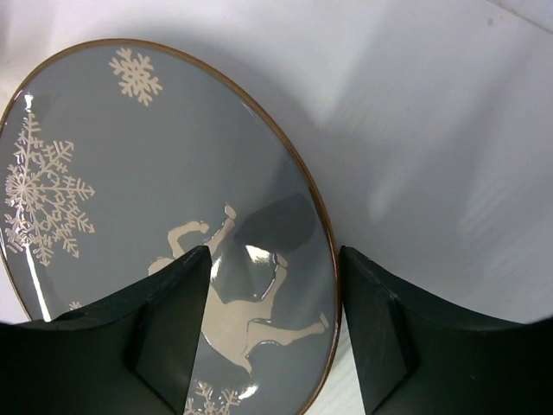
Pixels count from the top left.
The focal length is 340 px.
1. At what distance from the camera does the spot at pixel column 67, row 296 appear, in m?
about 0.214 metres
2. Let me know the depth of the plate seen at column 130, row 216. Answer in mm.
about 189 millimetres
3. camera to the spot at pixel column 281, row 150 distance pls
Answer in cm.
about 14.2 centimetres
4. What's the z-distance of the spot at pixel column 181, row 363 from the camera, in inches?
about 4.3 inches
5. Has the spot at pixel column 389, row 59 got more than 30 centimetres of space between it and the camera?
no
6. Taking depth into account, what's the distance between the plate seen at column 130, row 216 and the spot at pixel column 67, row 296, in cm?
about 7.6 centimetres
